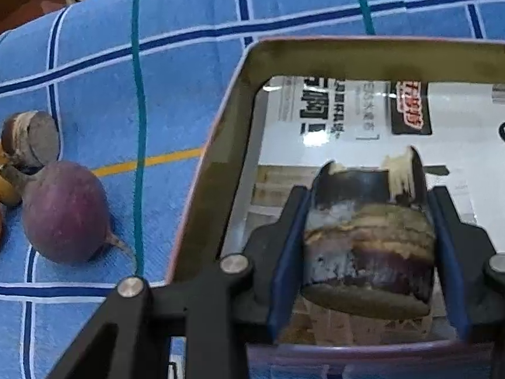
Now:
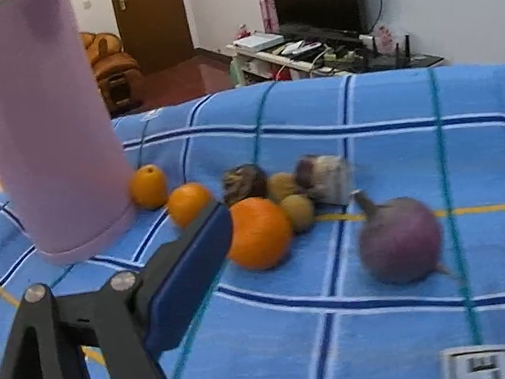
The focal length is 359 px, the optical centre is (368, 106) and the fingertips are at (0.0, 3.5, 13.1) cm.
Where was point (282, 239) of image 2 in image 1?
out of view
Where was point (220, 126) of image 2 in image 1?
out of view
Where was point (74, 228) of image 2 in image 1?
out of view
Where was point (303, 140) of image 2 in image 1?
[19, 95]
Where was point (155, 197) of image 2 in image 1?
out of view
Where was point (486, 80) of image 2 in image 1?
out of view
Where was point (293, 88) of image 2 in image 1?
[17, 36]
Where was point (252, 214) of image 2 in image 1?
out of view
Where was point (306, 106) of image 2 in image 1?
[22, 55]
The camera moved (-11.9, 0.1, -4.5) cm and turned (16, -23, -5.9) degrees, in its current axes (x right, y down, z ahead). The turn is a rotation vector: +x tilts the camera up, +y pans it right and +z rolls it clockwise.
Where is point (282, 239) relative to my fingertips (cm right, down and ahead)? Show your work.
Same point in image 1: out of view, so can't triangulate
Depth by eye ≈ 20.9 cm
Right of the camera ≈ -5.4 cm
Down from the camera ≈ 8.4 cm
Offset = (right, down, depth) - fingertips = (-5.4, 8.4, 20.9) - (0.0, 3.5, 13.1) = (-5.4, 4.9, 7.8) cm
Between the fingers? no
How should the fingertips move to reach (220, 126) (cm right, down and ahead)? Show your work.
Same point in image 1: out of view, so can't triangulate
Depth by eye ≈ 31.6 cm
Right of the camera ≈ -14.0 cm
Down from the camera ≈ 1.9 cm
Offset = (right, down, depth) - fingertips = (-14.0, 1.9, 31.6) - (0.0, 3.5, 13.1) = (-14.0, -1.6, 18.5) cm
Between the fingers? no
